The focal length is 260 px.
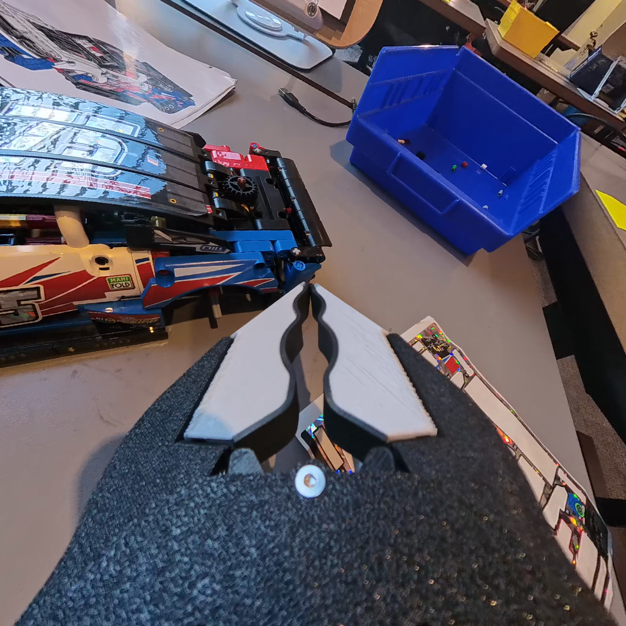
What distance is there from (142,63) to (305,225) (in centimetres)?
29.3

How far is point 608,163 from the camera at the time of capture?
426 mm

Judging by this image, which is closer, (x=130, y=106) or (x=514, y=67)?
(x=130, y=106)

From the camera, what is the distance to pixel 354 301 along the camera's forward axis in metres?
0.22

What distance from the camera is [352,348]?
9.1 cm

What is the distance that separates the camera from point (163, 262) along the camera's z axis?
0.13 meters

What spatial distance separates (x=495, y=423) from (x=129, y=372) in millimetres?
251

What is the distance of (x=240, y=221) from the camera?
6.19 inches

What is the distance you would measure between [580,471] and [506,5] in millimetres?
4028

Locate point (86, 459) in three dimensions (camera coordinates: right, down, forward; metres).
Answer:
(-0.104, 0.067, 0.120)

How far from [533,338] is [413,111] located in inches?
13.87

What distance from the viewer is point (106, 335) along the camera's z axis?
138 millimetres

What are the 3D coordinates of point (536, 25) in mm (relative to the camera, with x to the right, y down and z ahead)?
(994, -1277, 1166)

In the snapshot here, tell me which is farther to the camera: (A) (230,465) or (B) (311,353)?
(B) (311,353)

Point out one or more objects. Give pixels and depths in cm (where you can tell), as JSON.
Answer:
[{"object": "part-built racing car", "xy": [169, 220], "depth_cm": 12.6}, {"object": "blue bin", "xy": [423, 210], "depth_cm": 29.5}, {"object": "sticker sheet", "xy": [508, 440]}, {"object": "grey table", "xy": [389, 288], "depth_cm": 24.1}]

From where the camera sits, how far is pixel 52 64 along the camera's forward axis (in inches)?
8.99

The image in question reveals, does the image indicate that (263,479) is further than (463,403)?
No

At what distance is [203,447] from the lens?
0.06 metres
